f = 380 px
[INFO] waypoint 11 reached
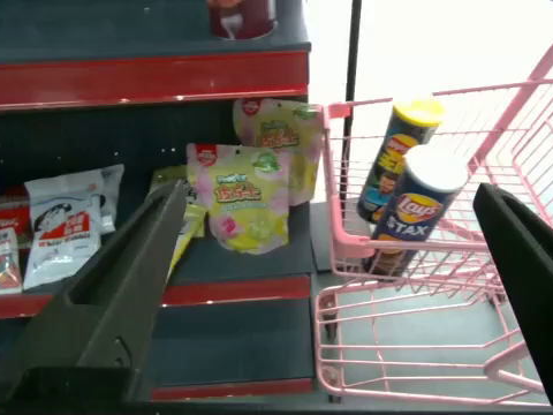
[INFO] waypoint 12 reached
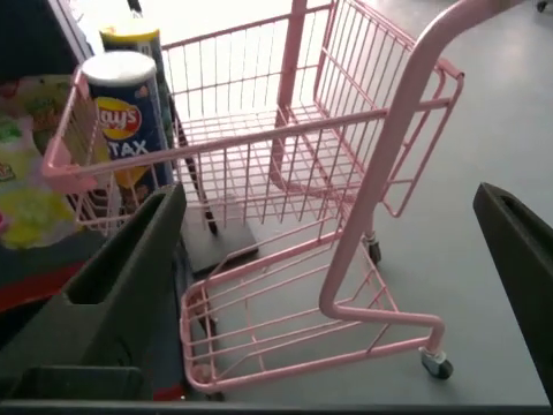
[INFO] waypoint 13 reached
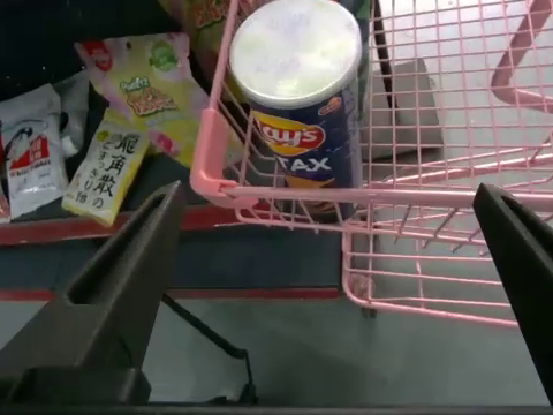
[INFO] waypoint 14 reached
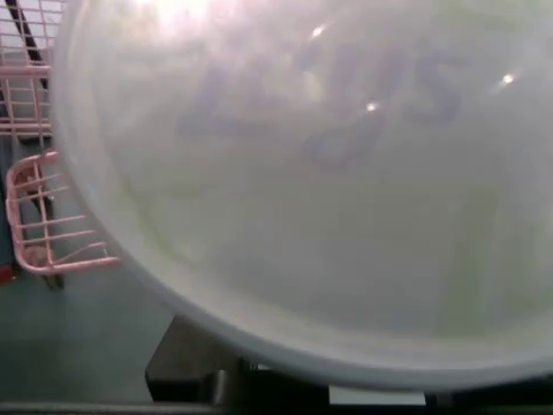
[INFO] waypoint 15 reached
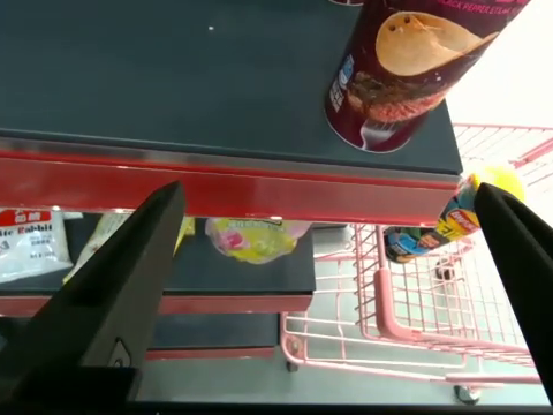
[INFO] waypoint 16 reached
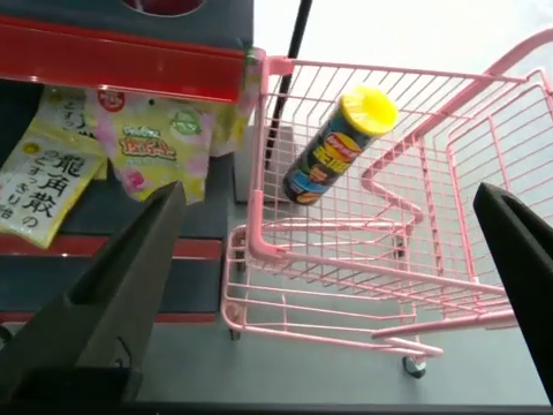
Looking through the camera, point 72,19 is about 25.0 cm away.
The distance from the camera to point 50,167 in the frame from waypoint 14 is 102.3 cm.
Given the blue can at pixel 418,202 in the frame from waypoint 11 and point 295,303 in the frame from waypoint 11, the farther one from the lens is point 295,303 in the frame from waypoint 11.
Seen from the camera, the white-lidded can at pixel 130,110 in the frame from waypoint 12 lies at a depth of 39.2 cm.
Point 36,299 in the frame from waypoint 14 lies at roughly 91.3 cm from the camera.
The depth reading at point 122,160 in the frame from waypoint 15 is 22.3 cm.
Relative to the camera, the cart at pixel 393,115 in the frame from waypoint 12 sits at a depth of 38.7 cm.
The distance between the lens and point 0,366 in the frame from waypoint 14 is 85.3 cm.
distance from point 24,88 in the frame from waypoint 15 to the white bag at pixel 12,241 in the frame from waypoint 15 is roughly 42.2 cm
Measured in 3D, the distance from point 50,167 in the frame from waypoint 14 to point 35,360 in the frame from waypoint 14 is 47.1 cm.
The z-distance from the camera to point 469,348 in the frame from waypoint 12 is 96.6 cm.
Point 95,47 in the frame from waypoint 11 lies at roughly 37.2 cm from the camera.
